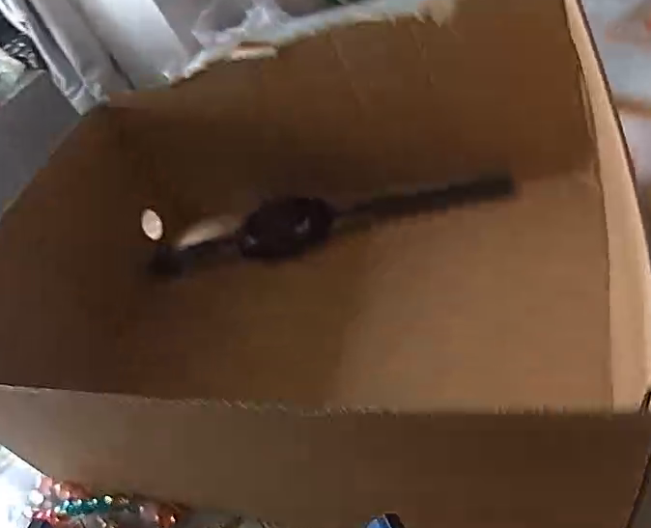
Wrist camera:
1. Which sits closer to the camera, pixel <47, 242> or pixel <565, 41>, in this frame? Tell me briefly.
Going with pixel <565, 41>.
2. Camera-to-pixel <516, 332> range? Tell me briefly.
About 26.7 cm from the camera.
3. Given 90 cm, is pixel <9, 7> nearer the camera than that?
no
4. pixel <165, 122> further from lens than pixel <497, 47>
yes
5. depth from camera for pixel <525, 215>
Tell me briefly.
The depth is 31.9 cm.
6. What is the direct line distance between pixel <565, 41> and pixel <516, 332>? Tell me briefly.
About 15.1 cm.
